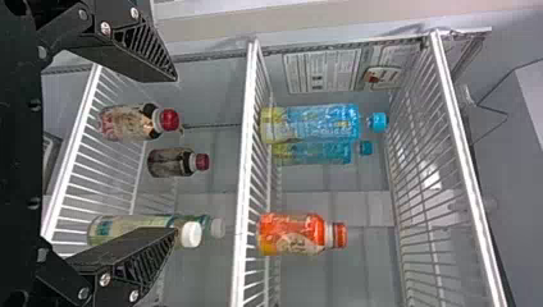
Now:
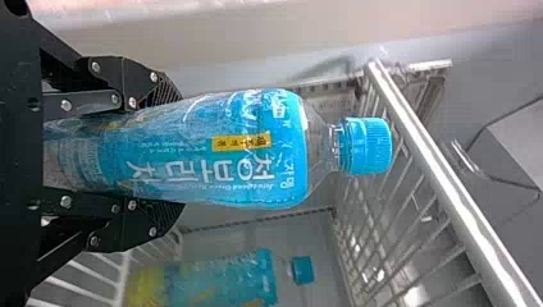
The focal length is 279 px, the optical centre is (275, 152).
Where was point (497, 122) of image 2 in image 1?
[526, 66]
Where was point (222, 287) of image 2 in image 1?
[321, 150]
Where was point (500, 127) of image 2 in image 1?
[524, 71]
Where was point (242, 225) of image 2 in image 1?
hidden
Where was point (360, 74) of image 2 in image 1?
[426, 34]
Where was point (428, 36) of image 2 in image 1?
[477, 13]
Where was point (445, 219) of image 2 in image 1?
[446, 122]
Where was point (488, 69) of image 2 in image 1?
[521, 32]
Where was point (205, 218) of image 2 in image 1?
hidden
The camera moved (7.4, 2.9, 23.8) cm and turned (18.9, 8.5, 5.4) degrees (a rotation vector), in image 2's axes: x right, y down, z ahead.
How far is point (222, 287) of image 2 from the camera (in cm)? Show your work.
In image 1: (321, 150)
Lens distortion: small
Corrected for the turn = (321, 150) rotated by (-18.9, -8.5, -5.4) degrees = (284, 242)
Parallax in x = 284 − 222 = 62 px
Pixels from centre = 284 − 275 = 9 px
Depth = (focal length × move right − pixels from centre × move ahead) ÷ parallax = (279 × 7.4 − 9 × 23.8) ÷ 62 = (2064.6 − 214.2) ÷ 62 = 1850.4 ÷ 62 = 29.8 cm
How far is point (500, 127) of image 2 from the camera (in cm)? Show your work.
In image 1: (524, 71)
Lens distortion: small
Corrected for the turn = (524, 71) rotated by (-18.9, -8.5, -5.4) degrees = (446, 151)
Parallax in x = 446 − 500 = -54 px
Pixels from centre = 446 − 275 = 171 px
Depth = (focal length × move right − pixels from centre × move ahead) ÷ parallax = (279 × 7.4 − 171 × 23.8) ÷ (-54) = (2064.6 − 4069.8) ÷ (-54) = -2005.2 ÷ (-54) = 37.1 cm
